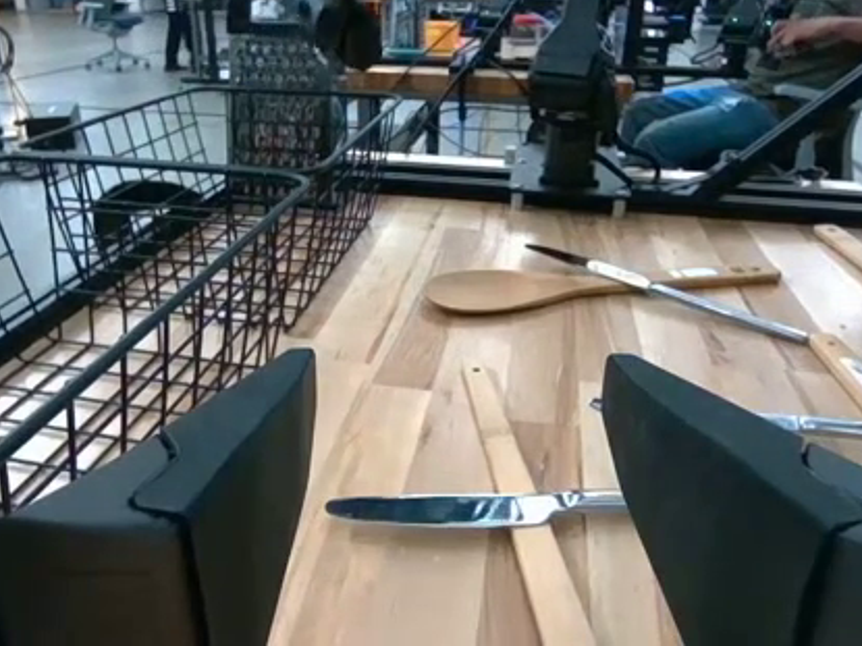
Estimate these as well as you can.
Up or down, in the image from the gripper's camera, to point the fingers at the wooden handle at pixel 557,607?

down

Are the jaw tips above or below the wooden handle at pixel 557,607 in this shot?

above

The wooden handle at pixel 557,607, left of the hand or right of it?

right

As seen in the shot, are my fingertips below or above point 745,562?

above

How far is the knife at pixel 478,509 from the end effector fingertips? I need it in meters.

0.222 m

